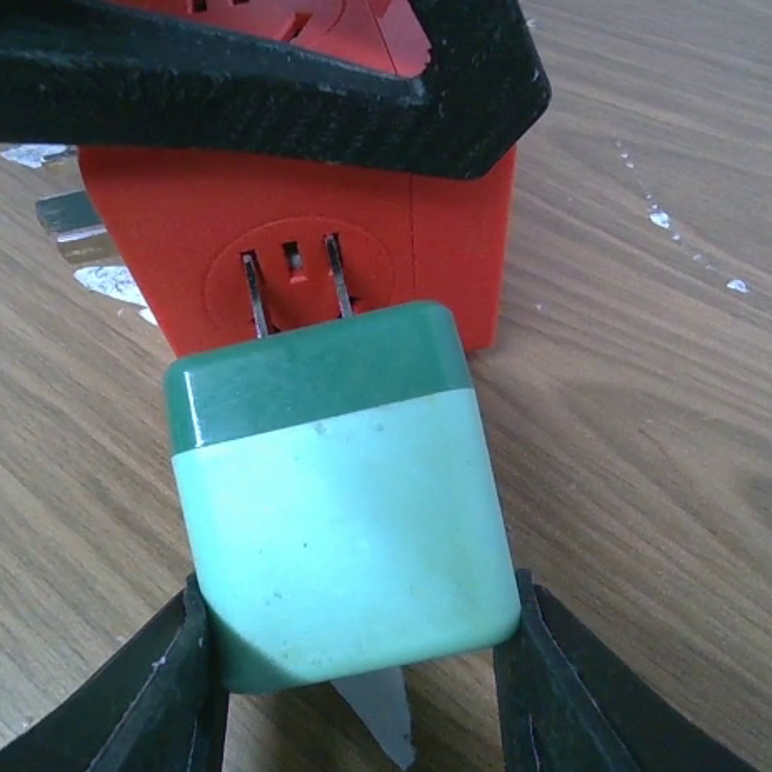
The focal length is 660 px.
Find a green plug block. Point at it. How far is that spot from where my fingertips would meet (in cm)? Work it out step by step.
Where the fingertips would meet: pixel (362, 627), depth ≈ 9.6 cm
Green plug block: pixel (332, 462), depth ≈ 8.1 cm
Forward = object depth − fingertip depth = 8.1 − 9.6 = -1.5 cm
Right of the fingertips ≈ -0.4 cm
Down from the fingertips ≈ -2.5 cm
Total distance = √(forward² + right² + down²) = √((-1.5)² + (-0.4)² + (-2.5)²) = 2.9 cm
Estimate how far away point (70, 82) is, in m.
0.063
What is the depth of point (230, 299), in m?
0.104
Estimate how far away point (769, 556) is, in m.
0.111
